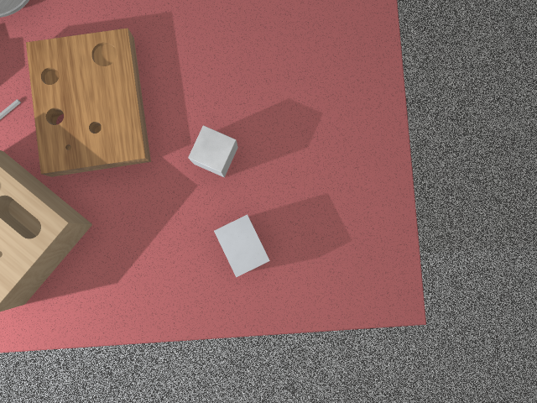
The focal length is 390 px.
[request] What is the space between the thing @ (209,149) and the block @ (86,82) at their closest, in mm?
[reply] ~69 millimeters
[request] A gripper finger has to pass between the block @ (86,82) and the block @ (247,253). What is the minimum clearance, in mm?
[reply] ~154 millimeters
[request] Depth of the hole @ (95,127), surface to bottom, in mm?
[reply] ~22 millimeters
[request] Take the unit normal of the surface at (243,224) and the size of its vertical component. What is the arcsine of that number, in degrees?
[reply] ~90 deg
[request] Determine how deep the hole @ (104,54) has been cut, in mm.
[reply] ~7 millimeters
